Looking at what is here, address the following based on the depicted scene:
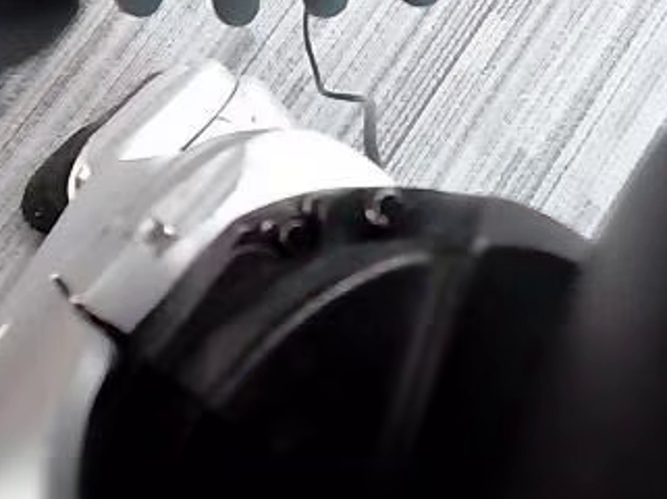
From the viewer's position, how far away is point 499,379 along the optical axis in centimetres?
10.7

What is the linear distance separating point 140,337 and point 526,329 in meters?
0.064

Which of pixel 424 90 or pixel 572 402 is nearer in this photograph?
pixel 572 402

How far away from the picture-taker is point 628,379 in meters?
0.087

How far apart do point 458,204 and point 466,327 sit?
25 millimetres

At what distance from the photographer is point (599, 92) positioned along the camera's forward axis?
665 millimetres

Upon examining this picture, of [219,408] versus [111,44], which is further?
[111,44]

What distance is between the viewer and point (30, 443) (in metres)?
0.100

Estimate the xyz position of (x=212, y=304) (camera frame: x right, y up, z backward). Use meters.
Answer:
(-0.021, -0.010, -0.116)

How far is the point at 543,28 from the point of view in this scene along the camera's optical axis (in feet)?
2.070

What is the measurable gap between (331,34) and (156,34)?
0.490 ft

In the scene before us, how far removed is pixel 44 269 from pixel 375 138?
0.456 m

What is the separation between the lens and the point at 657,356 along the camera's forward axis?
0.084m

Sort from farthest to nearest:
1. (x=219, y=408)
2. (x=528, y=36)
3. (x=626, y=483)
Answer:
1. (x=528, y=36)
2. (x=219, y=408)
3. (x=626, y=483)

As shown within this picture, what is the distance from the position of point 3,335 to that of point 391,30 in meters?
0.510

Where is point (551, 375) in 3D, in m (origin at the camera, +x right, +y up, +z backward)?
(0.028, -0.016, -0.097)

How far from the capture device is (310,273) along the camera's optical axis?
4.46 inches

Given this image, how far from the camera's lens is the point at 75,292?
0.125m

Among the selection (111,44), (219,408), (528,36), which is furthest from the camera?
(528,36)

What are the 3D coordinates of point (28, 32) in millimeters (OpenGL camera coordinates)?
(-28, 20, -55)

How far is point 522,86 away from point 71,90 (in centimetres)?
40.2

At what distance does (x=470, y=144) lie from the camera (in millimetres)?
616

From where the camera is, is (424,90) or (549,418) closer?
(549,418)
